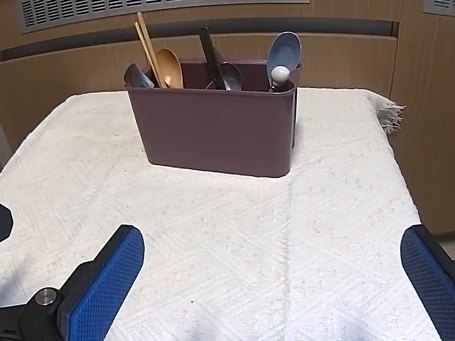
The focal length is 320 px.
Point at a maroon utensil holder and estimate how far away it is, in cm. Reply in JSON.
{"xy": [194, 128], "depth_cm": 33.8}
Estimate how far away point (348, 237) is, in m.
0.283
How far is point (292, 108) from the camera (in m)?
0.318
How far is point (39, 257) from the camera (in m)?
0.249
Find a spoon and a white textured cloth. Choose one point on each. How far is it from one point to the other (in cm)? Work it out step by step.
Spoon: at (283, 53), depth ≈ 35.0 cm
White textured cloth: at (272, 319), depth ≈ 21.7 cm
Gap in the image plane ≈ 23.2 cm
Depth gap = 35.0 - 21.7 = 13.3 cm
Distance = √(gap in the image plane² + depth gap²) = √(23.2² + 13.3²) = 26.7 cm
